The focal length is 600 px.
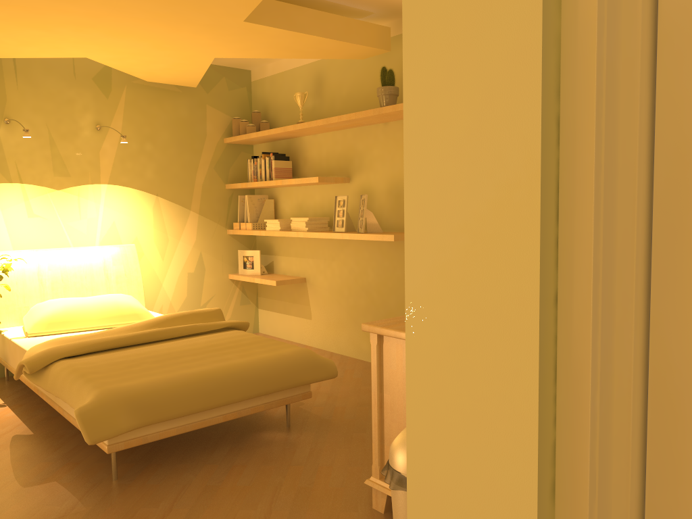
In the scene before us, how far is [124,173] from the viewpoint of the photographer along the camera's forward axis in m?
4.71

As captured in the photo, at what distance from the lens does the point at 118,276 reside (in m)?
4.57

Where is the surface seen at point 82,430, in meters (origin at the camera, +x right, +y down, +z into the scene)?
(-1.04, 0.67, 2.35)

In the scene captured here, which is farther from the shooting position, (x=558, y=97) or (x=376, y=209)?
(x=376, y=209)

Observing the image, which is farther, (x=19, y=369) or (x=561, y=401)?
(x=19, y=369)

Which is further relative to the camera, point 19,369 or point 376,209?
point 376,209

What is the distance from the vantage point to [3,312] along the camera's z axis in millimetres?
4036

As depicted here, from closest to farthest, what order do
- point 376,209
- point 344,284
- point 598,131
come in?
point 598,131 < point 376,209 < point 344,284

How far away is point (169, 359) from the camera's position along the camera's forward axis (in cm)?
293

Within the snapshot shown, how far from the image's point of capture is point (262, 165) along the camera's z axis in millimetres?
4927

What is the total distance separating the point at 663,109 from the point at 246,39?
9.53ft

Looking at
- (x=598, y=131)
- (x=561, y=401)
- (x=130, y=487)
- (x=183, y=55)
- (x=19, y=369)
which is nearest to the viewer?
(x=598, y=131)

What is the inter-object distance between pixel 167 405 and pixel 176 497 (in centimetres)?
37

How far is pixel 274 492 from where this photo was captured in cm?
244

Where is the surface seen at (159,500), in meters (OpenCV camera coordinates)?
(-0.75, 0.96, 2.39)

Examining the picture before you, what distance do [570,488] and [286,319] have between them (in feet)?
13.9

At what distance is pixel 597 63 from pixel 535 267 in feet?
1.23

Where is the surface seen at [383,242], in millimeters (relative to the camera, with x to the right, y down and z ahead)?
(267, -118, 4267)

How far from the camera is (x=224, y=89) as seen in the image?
207 inches

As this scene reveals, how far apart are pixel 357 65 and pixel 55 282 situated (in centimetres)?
267

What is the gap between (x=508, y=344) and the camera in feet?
3.81

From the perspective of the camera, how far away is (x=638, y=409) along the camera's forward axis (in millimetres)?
1153

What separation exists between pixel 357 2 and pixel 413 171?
2.72 m
